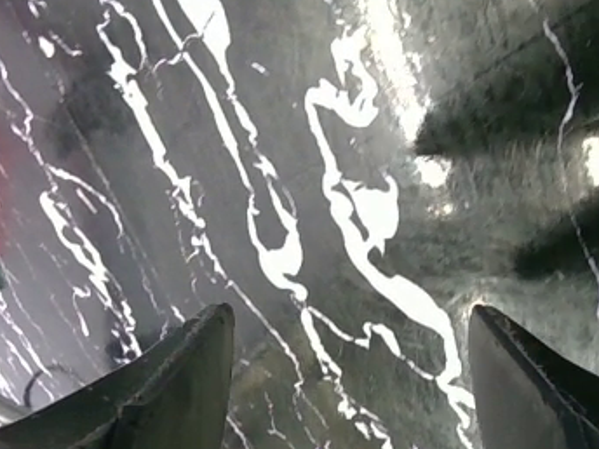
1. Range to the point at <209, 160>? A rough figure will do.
Approx. 20cm.
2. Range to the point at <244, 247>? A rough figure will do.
Approx. 21cm.
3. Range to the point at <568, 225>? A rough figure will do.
Approx. 13cm.
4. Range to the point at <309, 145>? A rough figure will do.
Approx. 17cm.
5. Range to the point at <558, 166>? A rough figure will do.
Approx. 12cm.
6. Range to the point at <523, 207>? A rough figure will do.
Approx. 14cm.
